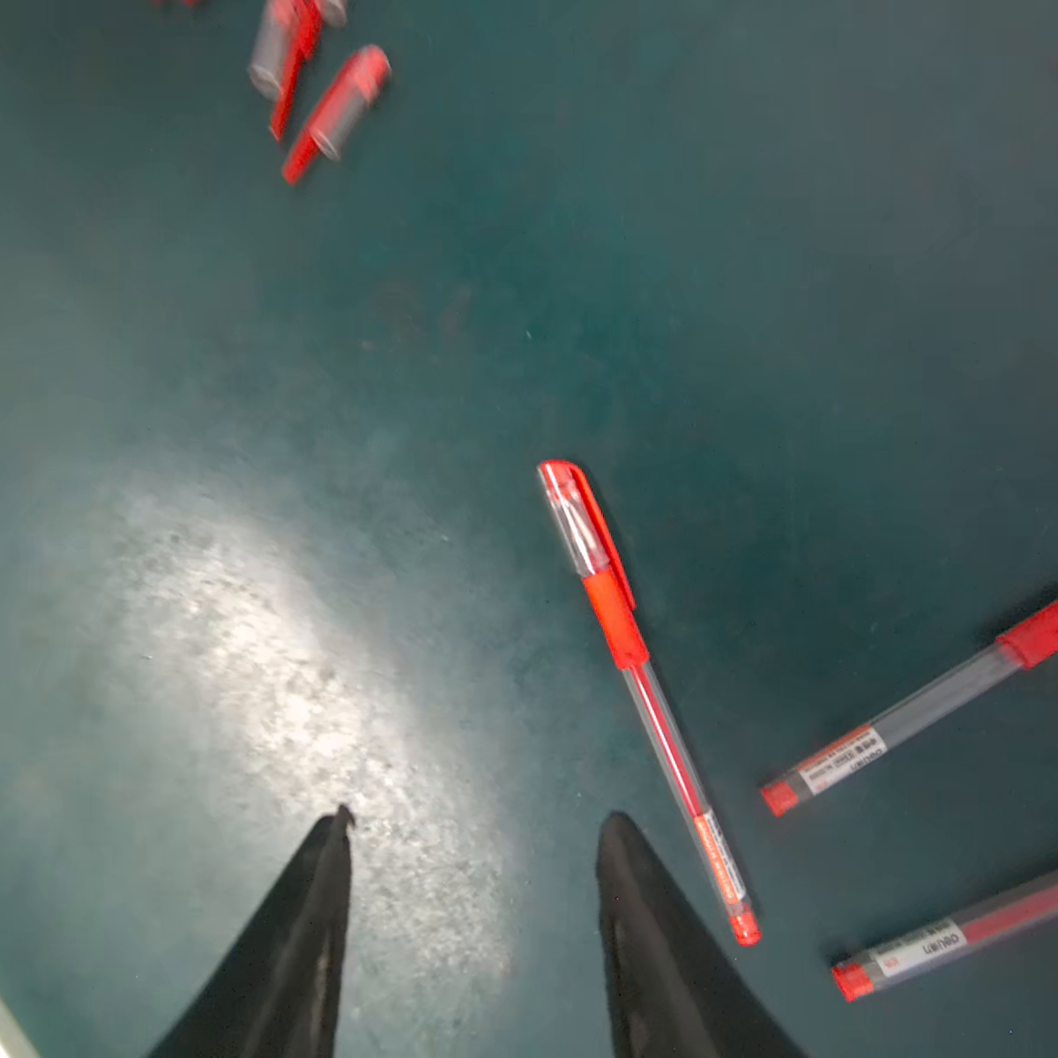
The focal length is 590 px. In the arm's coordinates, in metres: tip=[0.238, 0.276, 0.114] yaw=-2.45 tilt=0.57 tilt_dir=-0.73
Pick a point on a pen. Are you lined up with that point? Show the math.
Pen: at (575, 509)
Going straight down, the gripper lands at: (492, 715)
Gap right in the image ≈ 0.027 m
Gap up in the image ≈ 0.063 m
Image right, in the arm's axes = (cos(yaw), sin(yaw)) = (cos(-2.45), sin(-2.45)) = (-0.770, -0.638)
Image up, in the arm's axes = (-sin(yaw), cos(yaw)) = (0.638, -0.770)
Move = gap right · image right + gap up · image up = 0.027 · (-0.770, -0.638) + 0.063 · (0.638, -0.770) = (0.019, -0.066) m
Target = tip + move = (0.238, 0.276) + (0.019, -0.066) = (0.257, 0.210) m
Length of the move = √(0.019² + (-0.066)²) = 0.069 m
Lined up (within 0.02 m)? 0.069 ≥ 0.02, so no
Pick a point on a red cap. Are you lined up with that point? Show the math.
Red cap: at (851, 975)
Going straight down, the gripper lands at: (492, 715)
Gap right in the image ≈ 0.107 m
Gap up in the image ≈ -0.069 m
Image right, in the arm's axes = (cos(yaw), sin(yaw)) = (cos(-2.45), sin(-2.45)) = (-0.770, -0.638)
Image up, in the arm's axes = (-sin(yaw), cos(yaw)) = (0.638, -0.770)
Move = gap right · image right + gap up · image up = 0.107 · (-0.770, -0.638) + (-0.069) · (0.638, -0.770) = (-0.126, -0.015) m
Target = tip + move = (0.238, 0.276) + (-0.126, -0.015) = (0.112, 0.261) m
Length of the move = √((-0.126)² + (-0.015)²) = 0.127 m
Lined up (within 0.02 m)? 0.127 ≥ 0.02, so no
